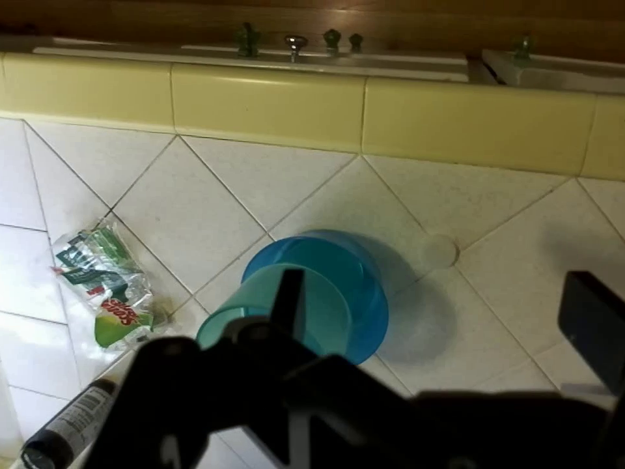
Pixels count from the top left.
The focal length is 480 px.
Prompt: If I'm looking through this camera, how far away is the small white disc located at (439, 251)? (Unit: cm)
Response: 37.7

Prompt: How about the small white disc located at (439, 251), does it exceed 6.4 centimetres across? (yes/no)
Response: no

